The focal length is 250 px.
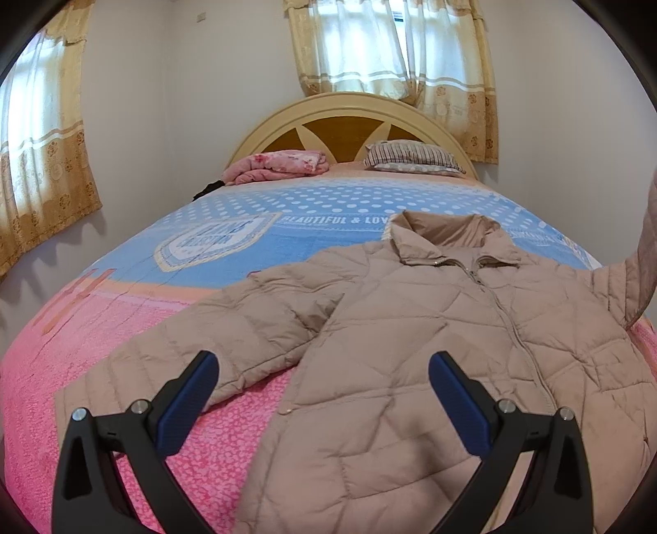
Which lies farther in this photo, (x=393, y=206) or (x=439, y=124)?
(x=439, y=124)

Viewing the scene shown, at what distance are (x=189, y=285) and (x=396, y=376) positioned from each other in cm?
37.5

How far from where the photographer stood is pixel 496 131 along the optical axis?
49.59 inches

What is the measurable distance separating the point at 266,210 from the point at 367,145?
1.123m

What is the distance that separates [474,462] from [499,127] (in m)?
2.132

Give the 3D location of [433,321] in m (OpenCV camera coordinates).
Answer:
(0.108, 0.040, 0.225)

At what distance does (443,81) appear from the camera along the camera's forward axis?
47.26 inches

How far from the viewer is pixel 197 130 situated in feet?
5.437

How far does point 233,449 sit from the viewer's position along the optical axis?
16.6 centimetres

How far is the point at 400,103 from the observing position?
1.343 metres

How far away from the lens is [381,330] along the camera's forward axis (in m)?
0.215

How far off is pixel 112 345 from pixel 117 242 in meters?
1.527

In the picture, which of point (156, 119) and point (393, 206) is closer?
point (393, 206)

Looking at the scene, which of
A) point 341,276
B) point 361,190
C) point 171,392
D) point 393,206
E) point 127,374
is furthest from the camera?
point 361,190

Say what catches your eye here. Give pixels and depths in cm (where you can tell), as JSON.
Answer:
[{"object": "folded pink blanket", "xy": [279, 164], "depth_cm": 121.5}, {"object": "bed", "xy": [103, 329]}, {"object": "wooden headboard", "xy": [341, 123], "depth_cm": 149.3}, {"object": "striped pillow", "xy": [415, 158], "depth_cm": 129.8}, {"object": "beige quilted jacket", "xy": [411, 329], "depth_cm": 21.4}]

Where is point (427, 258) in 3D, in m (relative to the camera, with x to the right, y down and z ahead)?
(0.170, -0.033, 0.377)

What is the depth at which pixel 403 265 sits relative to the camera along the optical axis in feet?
1.230

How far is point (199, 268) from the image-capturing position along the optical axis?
0.453 metres
